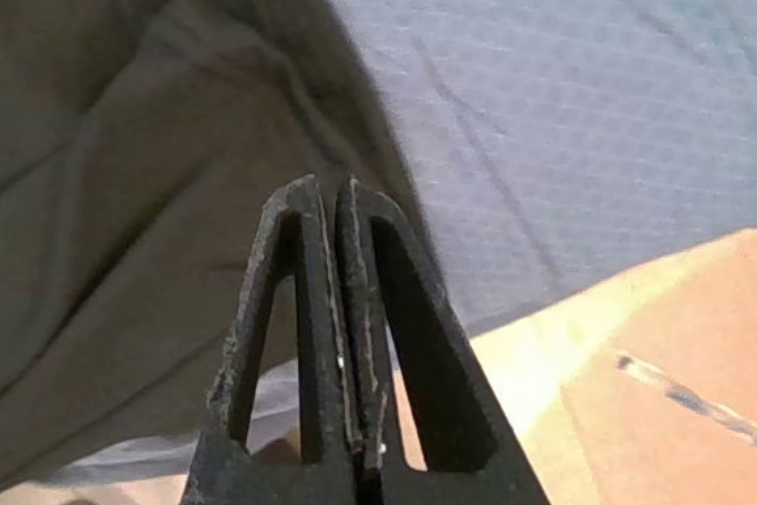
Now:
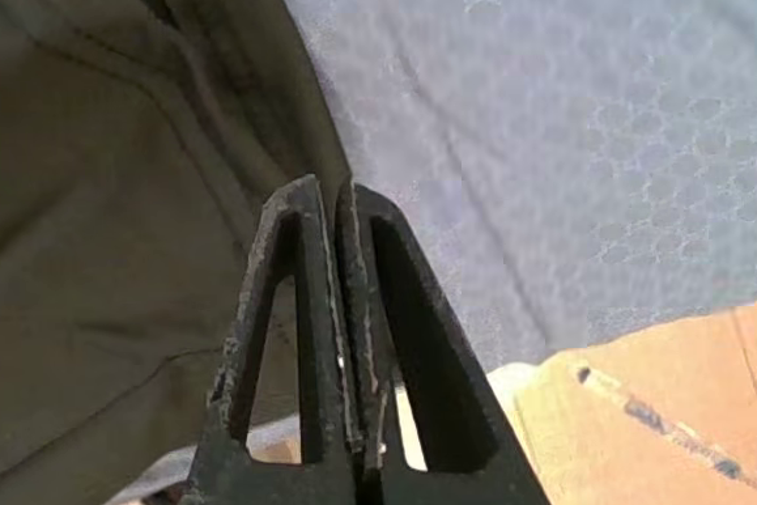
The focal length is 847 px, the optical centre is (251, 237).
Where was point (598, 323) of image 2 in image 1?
[591, 256]
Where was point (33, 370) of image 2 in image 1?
[180, 301]
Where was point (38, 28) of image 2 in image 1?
[189, 58]
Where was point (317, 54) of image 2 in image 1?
[369, 67]
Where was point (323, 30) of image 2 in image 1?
[373, 50]
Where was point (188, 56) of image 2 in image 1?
[287, 71]
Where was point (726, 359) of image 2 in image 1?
out of view
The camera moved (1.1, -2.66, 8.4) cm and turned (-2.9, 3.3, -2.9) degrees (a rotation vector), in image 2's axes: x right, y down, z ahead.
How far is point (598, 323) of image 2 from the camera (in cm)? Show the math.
Same point in image 1: (591, 256)
Lens distortion: small
Without the rotation = (591, 256) rotated by (2.9, -3.3, 2.9) degrees = (535, 229)
Shift in y = 229 - 323 = -94 px
Pixels from centre = 229 - 237 = -8 px
Depth = (focal length * move down - pixels from centre * move ahead) / shift = (847 * (-2.66) - (-8) * 8.4) / (-94) = (-2253.02 - (-67.2)) / (-94) = -2185.82 / (-94) = 23.3 cm
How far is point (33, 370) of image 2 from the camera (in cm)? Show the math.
Same point in image 1: (180, 301)
Lens distortion: small
Without the rotation = (180, 301) rotated by (2.9, -3.3, 2.9) degrees = (129, 253)
Shift in y = 253 - 370 = -117 px
Pixels from centre = 253 - 237 = 16 px
Depth = (focal length * move down - pixels from centre * move ahead) / shift = (847 * (-2.66) - 16 * 8.4) / (-117) = (-2253.02 - 134.4) / (-117) = -2387.42 / (-117) = 20.4 cm
